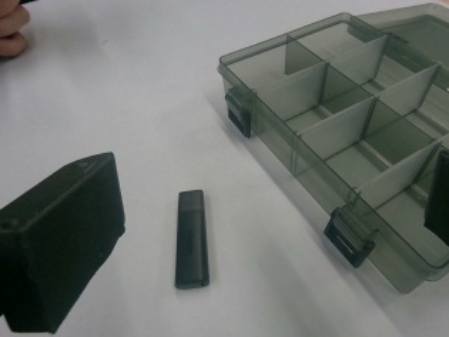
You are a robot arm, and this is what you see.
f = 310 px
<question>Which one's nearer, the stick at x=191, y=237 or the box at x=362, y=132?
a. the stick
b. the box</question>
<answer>a</answer>
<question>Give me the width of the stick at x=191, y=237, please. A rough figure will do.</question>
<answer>16 mm</answer>
